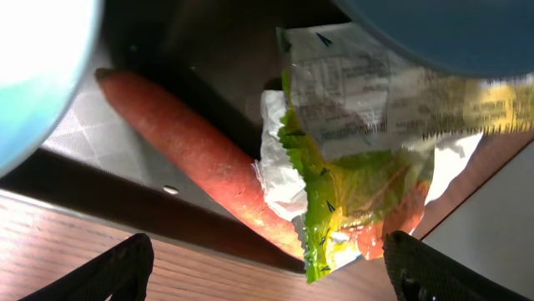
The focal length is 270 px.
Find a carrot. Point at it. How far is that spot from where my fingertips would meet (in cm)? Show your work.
Where the fingertips would meet: pixel (266, 246), depth ≈ 9.5 cm
Carrot: pixel (175, 129), depth ≈ 9.2 cm
Ahead = object depth − fingertip depth = 9.2 − 9.5 = -0.3 cm
Right of the fingertips ≈ -3.1 cm
Down from the fingertips ≈ -4.1 cm
Total distance = √(ahead² + right² + down²) = √((-0.3)² + (-3.1)² + (-4.1)²) = 5.1 cm
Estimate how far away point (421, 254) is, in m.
0.08
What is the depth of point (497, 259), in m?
0.19
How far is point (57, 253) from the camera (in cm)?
12.6
